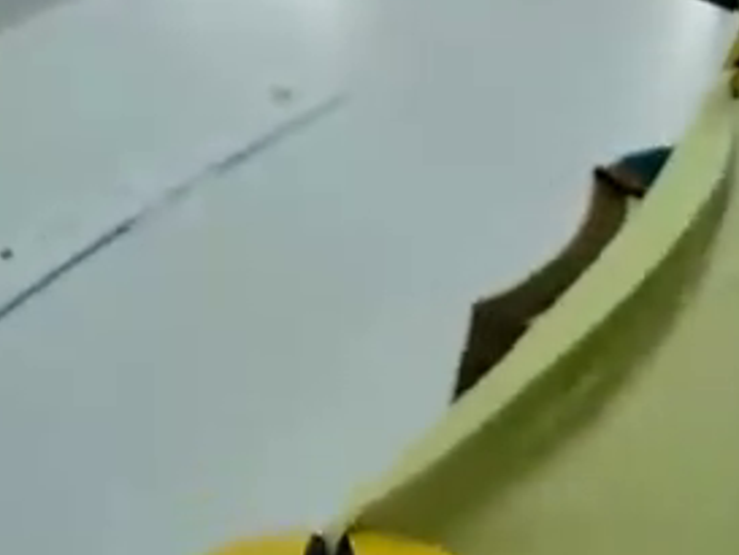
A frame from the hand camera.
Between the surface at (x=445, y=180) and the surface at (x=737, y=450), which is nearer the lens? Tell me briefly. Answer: The surface at (x=737, y=450).
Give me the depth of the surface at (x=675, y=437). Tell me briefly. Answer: It's roughly 160 millimetres from the lens.
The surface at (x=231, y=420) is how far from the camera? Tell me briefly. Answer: Roughly 190 millimetres.
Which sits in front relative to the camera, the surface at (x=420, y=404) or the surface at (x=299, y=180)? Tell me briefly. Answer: the surface at (x=420, y=404)
